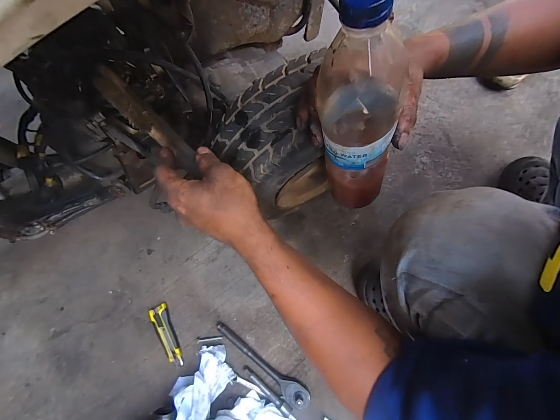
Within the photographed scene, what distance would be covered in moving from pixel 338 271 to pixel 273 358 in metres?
0.241

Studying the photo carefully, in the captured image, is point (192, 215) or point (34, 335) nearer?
point (192, 215)

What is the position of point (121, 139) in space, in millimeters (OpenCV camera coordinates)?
(-227, -101, 370)

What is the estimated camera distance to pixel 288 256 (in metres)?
0.242

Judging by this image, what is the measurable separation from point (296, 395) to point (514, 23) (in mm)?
659

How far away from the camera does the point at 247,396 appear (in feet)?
1.795

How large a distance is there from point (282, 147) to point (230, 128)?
0.260ft

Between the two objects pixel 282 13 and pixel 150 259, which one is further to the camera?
pixel 150 259

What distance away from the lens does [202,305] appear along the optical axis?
601 mm

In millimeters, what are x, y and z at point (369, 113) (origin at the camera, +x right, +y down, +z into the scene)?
(68, -74, 197)

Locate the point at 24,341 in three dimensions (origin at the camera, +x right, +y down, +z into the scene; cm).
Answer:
(-60.4, 31.0, 60.5)

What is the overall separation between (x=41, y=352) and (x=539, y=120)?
130.6 centimetres

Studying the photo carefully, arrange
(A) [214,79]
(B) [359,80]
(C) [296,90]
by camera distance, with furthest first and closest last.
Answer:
1. (A) [214,79]
2. (C) [296,90]
3. (B) [359,80]

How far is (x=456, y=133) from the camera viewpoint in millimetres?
636

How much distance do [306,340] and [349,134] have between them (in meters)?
0.185

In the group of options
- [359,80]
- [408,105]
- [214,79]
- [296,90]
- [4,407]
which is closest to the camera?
[359,80]

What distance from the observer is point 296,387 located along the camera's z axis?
0.532 meters

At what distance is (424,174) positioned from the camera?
2.040 ft

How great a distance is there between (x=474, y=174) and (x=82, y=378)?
1.021 metres

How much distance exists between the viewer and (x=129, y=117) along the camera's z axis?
30.0 cm

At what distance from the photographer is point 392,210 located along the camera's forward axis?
61.2 centimetres

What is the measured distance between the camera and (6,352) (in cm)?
59.9

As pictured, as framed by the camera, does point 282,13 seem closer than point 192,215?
No
